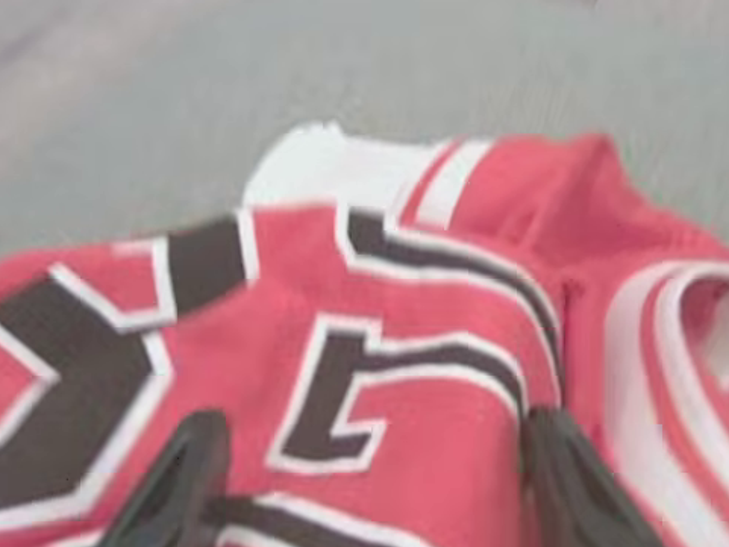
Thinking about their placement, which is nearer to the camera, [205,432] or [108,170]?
[205,432]

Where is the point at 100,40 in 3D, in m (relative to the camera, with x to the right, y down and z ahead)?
(-0.330, -0.290, 0.976)

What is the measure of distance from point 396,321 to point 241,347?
0.025 metres

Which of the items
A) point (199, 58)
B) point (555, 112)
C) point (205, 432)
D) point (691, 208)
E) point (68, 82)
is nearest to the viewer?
point (205, 432)

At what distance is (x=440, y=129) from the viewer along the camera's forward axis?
0.244 m

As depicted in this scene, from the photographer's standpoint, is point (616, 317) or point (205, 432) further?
point (616, 317)

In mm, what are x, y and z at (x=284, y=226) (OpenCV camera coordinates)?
(-14, -8, 131)

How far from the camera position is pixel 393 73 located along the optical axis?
0.885ft

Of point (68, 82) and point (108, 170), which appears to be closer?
point (108, 170)

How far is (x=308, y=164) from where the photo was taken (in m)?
0.184

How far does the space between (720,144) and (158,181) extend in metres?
0.175

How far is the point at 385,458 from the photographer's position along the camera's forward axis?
3.78 inches

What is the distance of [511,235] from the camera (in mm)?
148

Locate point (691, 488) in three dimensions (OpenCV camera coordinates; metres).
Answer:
(0.046, 0.030, 0.100)

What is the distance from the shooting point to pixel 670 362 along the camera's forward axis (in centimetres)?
11.9

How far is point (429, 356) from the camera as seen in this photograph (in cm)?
10.8

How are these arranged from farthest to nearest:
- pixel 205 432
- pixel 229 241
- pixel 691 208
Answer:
pixel 691 208 > pixel 229 241 > pixel 205 432

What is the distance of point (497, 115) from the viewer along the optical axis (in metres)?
0.249

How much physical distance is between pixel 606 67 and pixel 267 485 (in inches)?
8.92

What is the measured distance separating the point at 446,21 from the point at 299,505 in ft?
0.806

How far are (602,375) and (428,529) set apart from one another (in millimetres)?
51

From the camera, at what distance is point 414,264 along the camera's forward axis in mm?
121

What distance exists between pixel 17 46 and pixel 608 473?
1.031 meters
